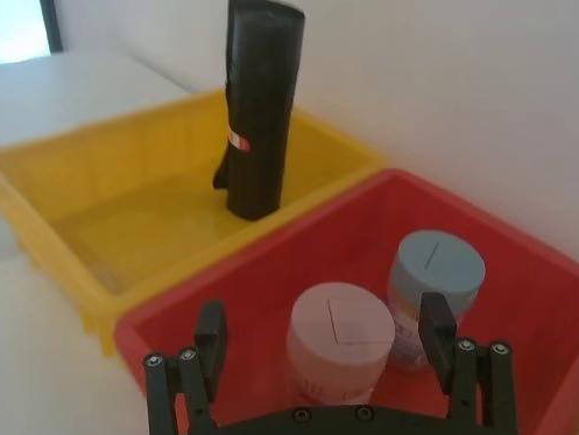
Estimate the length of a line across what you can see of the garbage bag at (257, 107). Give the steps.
Actual size ≈ 4.5 cm
Opposite edges: (228, 105), (291, 111)
Size in pixels = √((291 - 228)² + (111 - 105)²) = 63 px
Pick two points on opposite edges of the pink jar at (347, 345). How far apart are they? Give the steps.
Actual size ≈ 4.5 cm
Opposite edges: (288, 333), (388, 354)
Size in pixels = √((388 - 288)² + (354 - 333)²) = 102 px
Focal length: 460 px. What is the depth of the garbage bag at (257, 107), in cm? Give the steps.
Distance from the camera = focal length · actual size / size in pixels = 460 · 4.5 / 63 = 32.9 cm
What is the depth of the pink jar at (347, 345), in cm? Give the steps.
Distance from the camera = focal length · actual size / size in pixels = 460 · 4.5 / 102 = 20.3 cm
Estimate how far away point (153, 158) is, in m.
0.391
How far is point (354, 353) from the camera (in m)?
0.197
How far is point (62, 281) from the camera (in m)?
0.238
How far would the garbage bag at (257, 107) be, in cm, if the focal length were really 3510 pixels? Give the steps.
Distance from the camera = focal length · actual size / size in pixels = 3510 · 4.5 / 63 = 250.7 cm
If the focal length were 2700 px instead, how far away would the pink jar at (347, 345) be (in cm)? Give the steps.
Distance from the camera = focal length · actual size / size in pixels = 2700 · 4.5 / 102 = 119.1 cm
